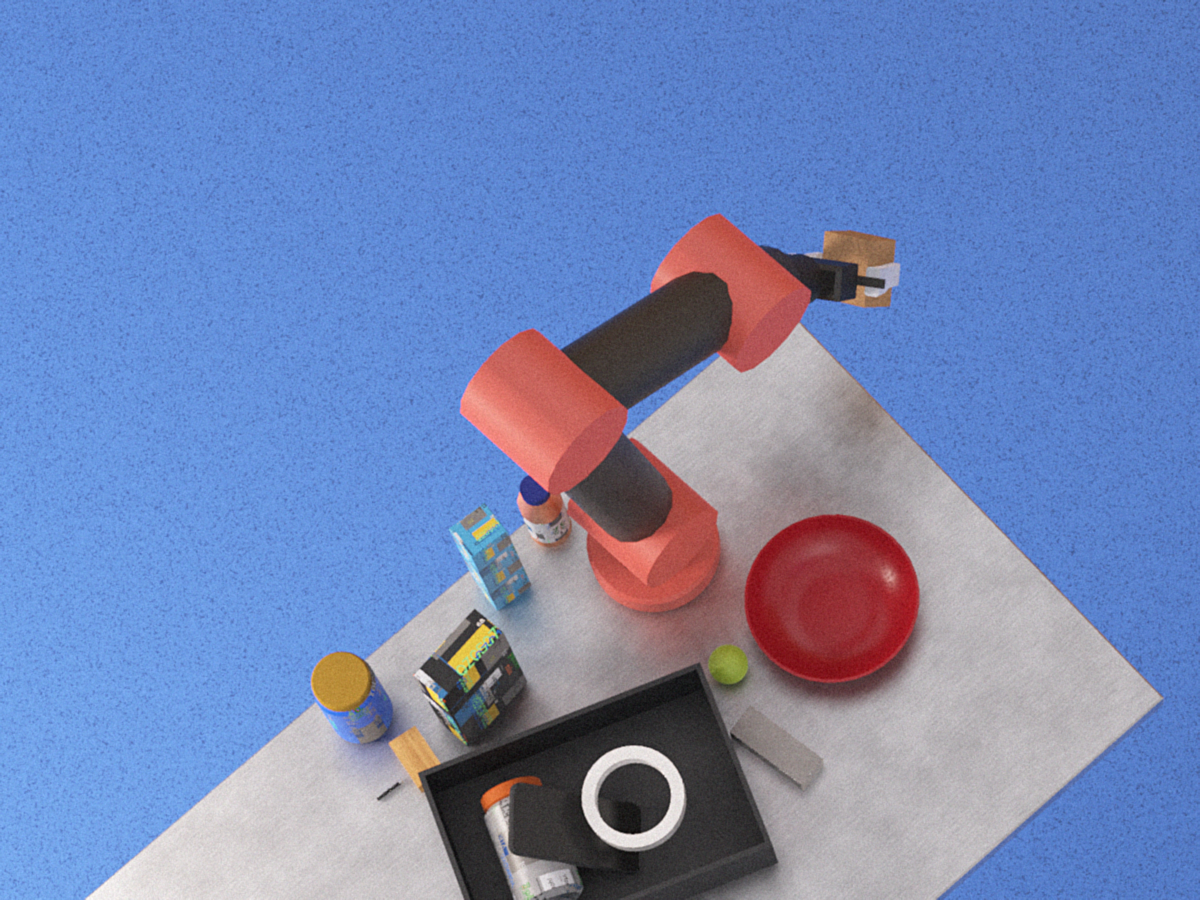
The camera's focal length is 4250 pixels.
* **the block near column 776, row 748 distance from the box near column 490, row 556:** 0.34 meters
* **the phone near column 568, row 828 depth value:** 4.18 meters
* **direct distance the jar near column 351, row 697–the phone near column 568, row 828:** 0.25 meters
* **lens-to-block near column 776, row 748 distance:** 4.22 meters
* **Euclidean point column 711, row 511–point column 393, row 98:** 1.33 meters
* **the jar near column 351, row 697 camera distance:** 4.18 meters
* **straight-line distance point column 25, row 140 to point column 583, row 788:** 1.59 meters
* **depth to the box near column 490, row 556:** 4.18 meters
